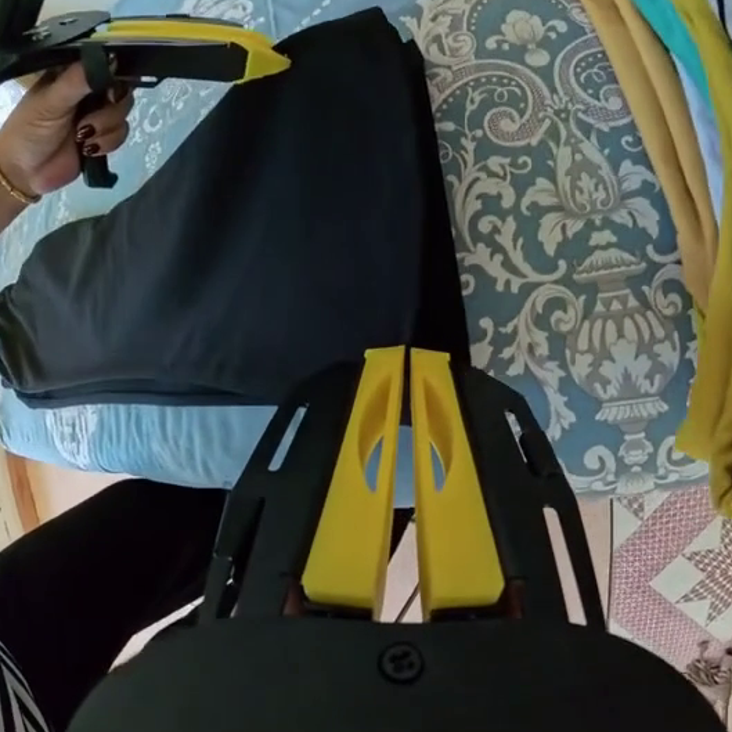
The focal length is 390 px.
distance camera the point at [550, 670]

Its depth is about 0.041 m.

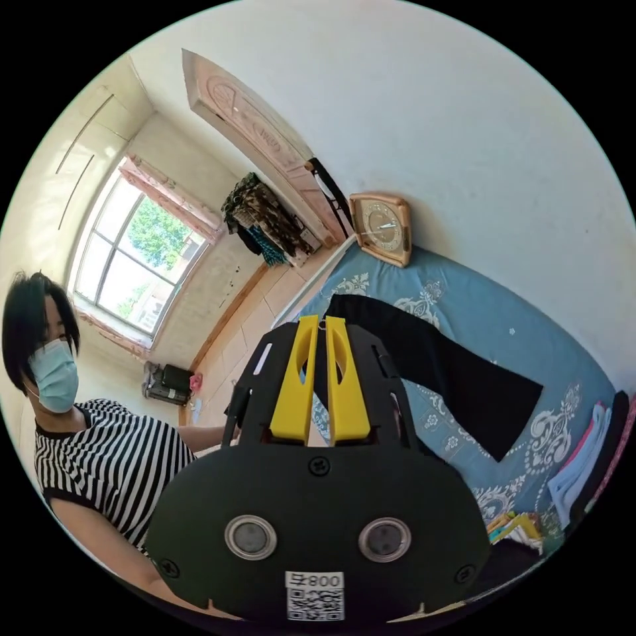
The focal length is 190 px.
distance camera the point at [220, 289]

Its depth is about 3.104 m.

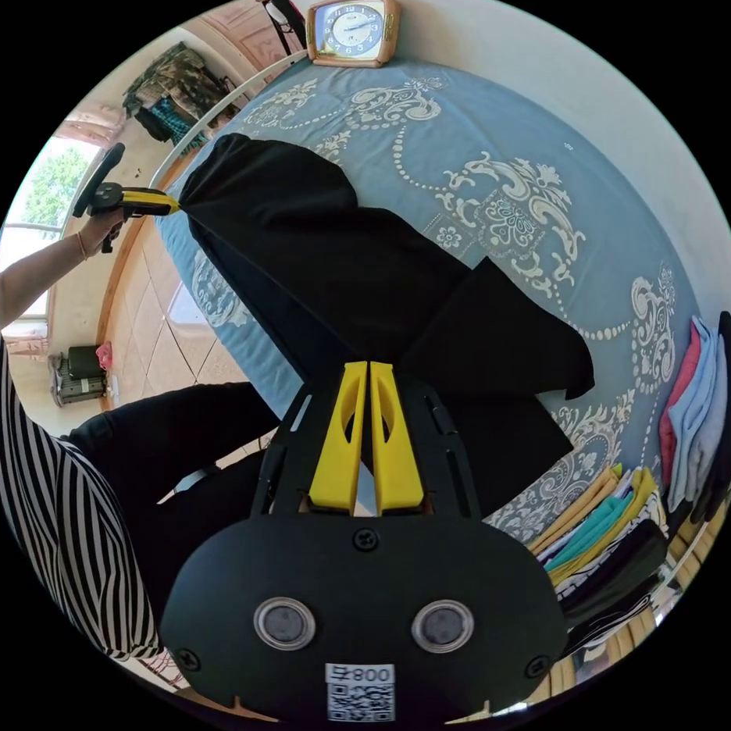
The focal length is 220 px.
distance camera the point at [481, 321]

Its depth is about 0.252 m.

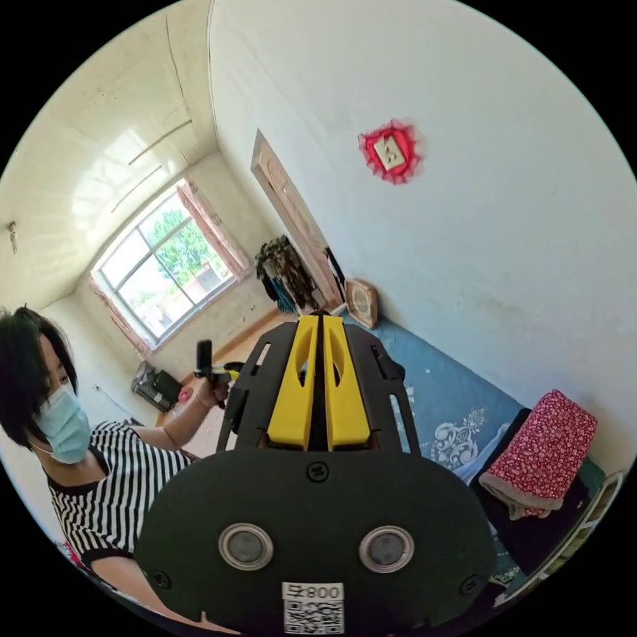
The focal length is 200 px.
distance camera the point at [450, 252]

Its depth is about 0.607 m.

